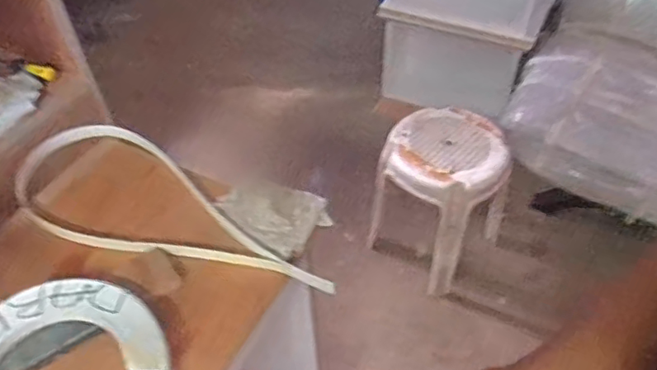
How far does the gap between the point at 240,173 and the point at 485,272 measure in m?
1.036

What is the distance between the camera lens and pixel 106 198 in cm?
84.3

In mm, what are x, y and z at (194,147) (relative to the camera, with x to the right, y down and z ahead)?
(-572, -160, 2407)

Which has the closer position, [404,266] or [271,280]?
[271,280]

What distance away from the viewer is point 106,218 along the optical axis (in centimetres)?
81.8

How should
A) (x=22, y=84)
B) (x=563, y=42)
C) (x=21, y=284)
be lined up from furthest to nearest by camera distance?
(x=563, y=42) > (x=22, y=84) > (x=21, y=284)

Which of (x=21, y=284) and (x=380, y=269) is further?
(x=380, y=269)

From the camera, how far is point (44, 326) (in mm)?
654

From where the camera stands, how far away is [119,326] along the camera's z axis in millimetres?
652

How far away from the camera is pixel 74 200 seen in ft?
2.749

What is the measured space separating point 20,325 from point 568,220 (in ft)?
6.147

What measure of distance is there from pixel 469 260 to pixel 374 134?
2.005ft

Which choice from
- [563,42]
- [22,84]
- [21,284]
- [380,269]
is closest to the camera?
[21,284]

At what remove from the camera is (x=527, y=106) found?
5.645ft

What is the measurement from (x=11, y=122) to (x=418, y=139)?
3.207 feet

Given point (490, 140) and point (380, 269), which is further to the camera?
point (380, 269)

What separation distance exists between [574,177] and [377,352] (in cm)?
78.2

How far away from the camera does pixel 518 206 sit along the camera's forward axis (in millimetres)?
2048

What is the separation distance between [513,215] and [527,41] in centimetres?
61.4

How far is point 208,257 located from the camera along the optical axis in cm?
74.2

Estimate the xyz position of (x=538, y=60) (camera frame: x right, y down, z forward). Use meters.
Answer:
(0.719, -0.425, 1.932)

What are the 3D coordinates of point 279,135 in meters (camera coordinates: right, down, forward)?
(-0.185, -0.188, 2.126)

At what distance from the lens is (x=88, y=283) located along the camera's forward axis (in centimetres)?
68.1
